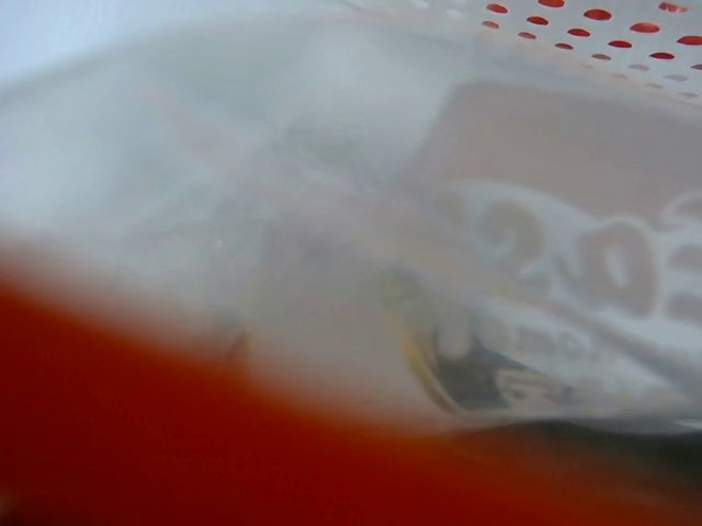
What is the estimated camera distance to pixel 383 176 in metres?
0.152

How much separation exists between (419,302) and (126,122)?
0.126 meters

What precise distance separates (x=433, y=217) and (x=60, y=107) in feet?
0.477

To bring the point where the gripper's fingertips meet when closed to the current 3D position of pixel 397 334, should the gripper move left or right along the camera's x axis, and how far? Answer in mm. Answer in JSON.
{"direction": "right", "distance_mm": 20}

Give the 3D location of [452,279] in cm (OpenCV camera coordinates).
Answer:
(3.5, 0.5, 14.8)

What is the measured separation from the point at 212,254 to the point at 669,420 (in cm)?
17.2

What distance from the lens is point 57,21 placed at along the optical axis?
16.1 centimetres

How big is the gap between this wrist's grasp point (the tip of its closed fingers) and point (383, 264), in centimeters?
2.6

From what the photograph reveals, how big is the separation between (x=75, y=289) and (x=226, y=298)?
58 millimetres

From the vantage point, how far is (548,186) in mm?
148

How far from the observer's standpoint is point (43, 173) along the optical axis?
0.160 meters

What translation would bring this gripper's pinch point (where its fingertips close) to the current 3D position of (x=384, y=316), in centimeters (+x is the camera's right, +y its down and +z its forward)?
(1.5, -0.3, 0.1)

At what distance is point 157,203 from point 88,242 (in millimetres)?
30

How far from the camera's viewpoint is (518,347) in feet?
0.491

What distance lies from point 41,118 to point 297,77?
9.9 centimetres

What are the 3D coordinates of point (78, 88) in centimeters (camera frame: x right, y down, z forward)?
(-10.3, -6.7, 16.0)

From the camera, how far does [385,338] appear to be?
15.0 centimetres

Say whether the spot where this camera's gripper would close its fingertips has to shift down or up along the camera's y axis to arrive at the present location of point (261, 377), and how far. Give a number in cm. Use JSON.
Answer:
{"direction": "down", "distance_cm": 2.0}

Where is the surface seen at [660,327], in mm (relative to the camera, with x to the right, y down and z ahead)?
(107, 21, 146)

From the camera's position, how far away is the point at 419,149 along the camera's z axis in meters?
0.151

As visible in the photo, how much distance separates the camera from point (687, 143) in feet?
0.480

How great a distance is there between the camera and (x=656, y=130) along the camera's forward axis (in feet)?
0.480
